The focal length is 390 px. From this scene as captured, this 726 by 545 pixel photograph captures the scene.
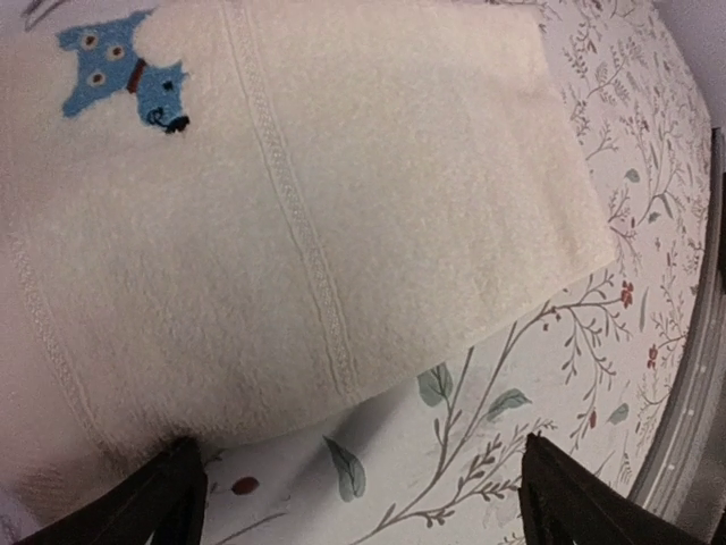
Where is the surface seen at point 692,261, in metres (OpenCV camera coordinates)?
(0.303, -0.005, 0.263)

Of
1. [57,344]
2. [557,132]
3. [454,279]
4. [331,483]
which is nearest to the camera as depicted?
[57,344]

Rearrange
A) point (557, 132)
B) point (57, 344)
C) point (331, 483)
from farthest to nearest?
1. point (557, 132)
2. point (331, 483)
3. point (57, 344)

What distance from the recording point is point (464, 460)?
0.439 feet

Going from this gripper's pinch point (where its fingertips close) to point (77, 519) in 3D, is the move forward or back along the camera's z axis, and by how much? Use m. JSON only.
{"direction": "back", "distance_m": 0.044}

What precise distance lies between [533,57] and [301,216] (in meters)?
0.15

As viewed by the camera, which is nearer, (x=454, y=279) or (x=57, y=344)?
(x=57, y=344)

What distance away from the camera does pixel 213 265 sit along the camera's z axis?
3.95 inches

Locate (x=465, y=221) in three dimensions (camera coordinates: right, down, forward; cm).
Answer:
(3.8, -1.6, 13.5)

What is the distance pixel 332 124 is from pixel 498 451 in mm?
141

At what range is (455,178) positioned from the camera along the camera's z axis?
0.13 meters

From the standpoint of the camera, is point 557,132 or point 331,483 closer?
point 331,483

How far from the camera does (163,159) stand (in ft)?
0.31

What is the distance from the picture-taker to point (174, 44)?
0.10m

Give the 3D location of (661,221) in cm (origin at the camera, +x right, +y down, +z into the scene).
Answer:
(22.9, -3.4, 23.1)

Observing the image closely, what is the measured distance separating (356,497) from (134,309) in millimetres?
92

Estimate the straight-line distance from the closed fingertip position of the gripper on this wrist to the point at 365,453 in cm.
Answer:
2.6

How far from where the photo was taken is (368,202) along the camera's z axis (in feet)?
0.40

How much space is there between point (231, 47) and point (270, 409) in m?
0.11

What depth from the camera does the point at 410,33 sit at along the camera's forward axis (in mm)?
129

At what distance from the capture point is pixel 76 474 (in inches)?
3.10

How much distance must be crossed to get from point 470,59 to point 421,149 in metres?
0.05

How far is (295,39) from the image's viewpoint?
110 mm

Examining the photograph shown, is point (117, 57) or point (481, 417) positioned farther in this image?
point (481, 417)

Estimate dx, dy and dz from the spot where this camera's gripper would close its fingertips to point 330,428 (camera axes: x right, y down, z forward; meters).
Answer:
(-0.009, -0.002, 0.019)

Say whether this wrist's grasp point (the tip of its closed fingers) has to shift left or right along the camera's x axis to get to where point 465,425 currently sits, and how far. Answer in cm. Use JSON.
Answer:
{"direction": "right", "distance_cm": 4.0}
